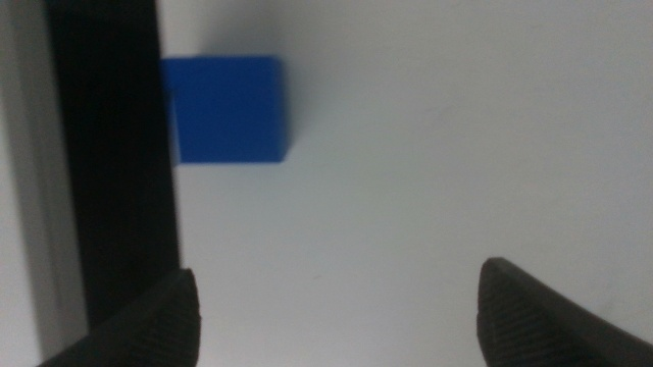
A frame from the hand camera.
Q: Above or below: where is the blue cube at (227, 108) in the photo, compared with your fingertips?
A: Above.
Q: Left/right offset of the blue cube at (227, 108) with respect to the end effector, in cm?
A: Left: 4.8 centimetres.
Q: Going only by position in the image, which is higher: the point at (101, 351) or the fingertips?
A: The fingertips.
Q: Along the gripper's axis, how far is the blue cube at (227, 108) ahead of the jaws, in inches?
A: 4.1 inches.
